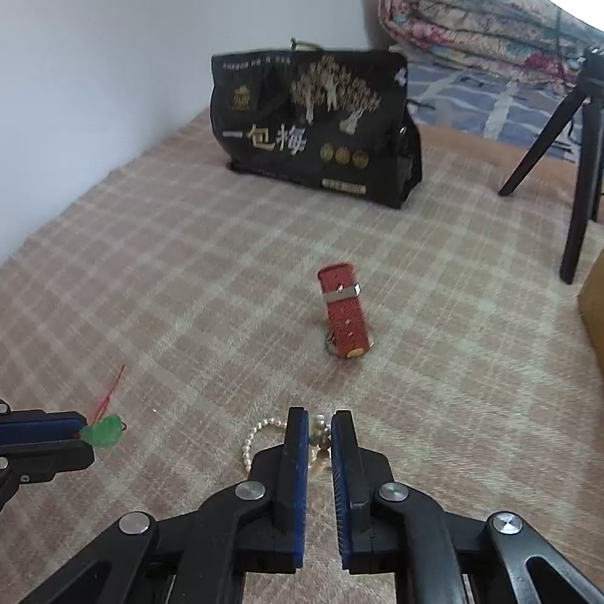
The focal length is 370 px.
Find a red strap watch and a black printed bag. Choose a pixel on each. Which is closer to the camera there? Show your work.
Red strap watch: pixel (338, 281), depth ≈ 20.8 cm
Black printed bag: pixel (308, 118), depth ≈ 33.3 cm
Comparison: 20.8 < 33.3
Closer to the camera: red strap watch
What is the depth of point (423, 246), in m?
0.30
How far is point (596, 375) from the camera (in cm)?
20.2
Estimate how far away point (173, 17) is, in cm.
42.7
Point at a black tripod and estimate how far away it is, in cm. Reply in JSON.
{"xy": [593, 131], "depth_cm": 21.0}
